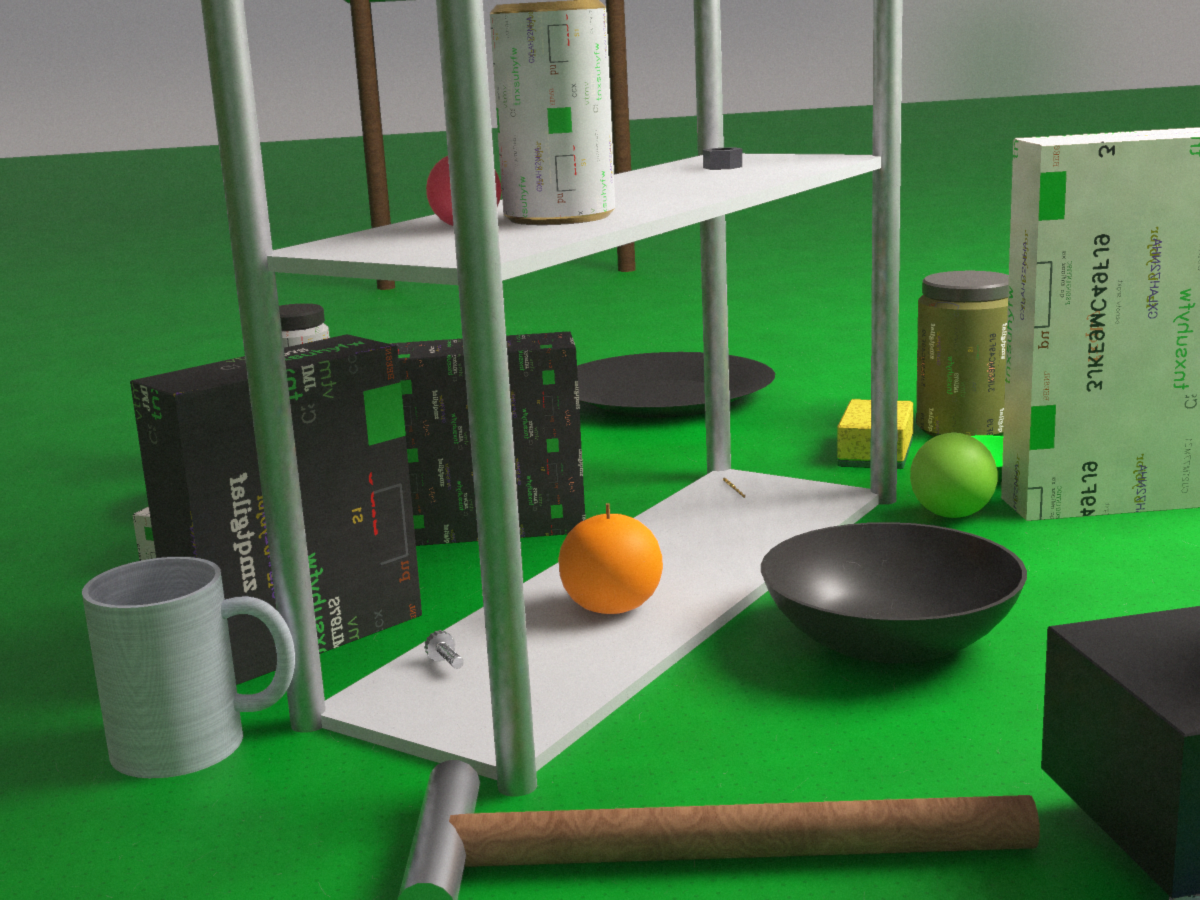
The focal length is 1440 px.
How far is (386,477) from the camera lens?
0.954 metres

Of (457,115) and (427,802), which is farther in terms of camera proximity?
(427,802)

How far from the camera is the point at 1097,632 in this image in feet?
2.267

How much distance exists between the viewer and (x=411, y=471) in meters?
1.111

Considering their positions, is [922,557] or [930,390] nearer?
[922,557]

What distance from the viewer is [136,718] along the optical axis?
78.7 cm

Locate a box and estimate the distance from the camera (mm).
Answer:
[334, 481], 926 mm

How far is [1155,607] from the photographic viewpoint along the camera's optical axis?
0.950m

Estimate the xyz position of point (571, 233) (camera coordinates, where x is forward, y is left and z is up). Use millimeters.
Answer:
(787, 16, 119)

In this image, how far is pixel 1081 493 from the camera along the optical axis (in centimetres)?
111.3

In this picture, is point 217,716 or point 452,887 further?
point 217,716

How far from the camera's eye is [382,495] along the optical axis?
3.131 feet

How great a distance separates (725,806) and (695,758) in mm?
97

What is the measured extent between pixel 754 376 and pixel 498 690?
0.836 meters

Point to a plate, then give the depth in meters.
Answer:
[662, 383], 1.566 meters

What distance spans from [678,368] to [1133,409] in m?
0.596

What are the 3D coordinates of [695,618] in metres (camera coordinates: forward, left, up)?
(0.949, -0.063, -0.111)

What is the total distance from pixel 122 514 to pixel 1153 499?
853 mm

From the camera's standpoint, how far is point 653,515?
114.6 centimetres
